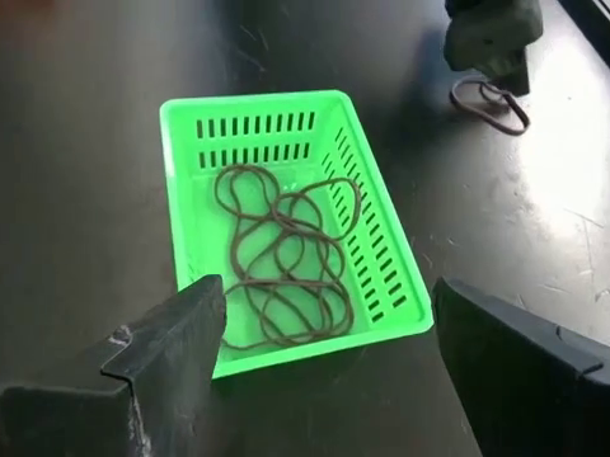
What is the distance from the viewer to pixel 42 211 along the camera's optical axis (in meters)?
0.243

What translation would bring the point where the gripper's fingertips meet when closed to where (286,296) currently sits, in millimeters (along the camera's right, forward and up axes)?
(-20, 135, -21)

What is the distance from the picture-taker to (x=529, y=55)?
0.411m

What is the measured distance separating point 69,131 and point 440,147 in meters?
0.271

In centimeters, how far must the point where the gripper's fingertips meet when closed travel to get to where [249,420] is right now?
13.4

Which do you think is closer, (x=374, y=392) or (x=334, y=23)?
(x=374, y=392)

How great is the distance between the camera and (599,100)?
0.394 meters

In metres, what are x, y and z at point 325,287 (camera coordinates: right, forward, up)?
(0.013, 0.250, -0.036)

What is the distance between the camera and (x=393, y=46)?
38.0 cm

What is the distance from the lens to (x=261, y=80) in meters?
0.328

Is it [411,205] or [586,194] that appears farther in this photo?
[586,194]

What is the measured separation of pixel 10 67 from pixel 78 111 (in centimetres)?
6.4

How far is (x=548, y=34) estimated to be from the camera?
1.428 ft

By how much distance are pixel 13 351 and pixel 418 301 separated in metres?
0.204

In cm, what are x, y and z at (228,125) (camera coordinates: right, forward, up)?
(-4.6, 24.5, 6.2)

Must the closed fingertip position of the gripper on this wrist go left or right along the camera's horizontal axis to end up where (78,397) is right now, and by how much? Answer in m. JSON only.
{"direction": "left", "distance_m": 0.033}

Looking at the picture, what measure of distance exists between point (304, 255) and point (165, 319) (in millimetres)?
183

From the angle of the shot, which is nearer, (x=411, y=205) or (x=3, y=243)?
(x=3, y=243)

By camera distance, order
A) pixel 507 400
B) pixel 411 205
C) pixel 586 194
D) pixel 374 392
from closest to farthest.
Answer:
pixel 507 400 → pixel 374 392 → pixel 411 205 → pixel 586 194

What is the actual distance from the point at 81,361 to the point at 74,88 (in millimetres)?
292

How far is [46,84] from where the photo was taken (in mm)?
290

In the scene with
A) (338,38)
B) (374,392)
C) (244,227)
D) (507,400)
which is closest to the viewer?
(507,400)

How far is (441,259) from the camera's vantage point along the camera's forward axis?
0.279 meters

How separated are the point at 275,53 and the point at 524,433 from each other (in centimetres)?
33.7

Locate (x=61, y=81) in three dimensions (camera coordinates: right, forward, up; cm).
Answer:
(-17.6, 29.4, 10.6)

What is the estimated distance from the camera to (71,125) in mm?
277

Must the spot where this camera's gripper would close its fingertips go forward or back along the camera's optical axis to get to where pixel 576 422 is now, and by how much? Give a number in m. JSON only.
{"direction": "back", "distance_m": 0.049}
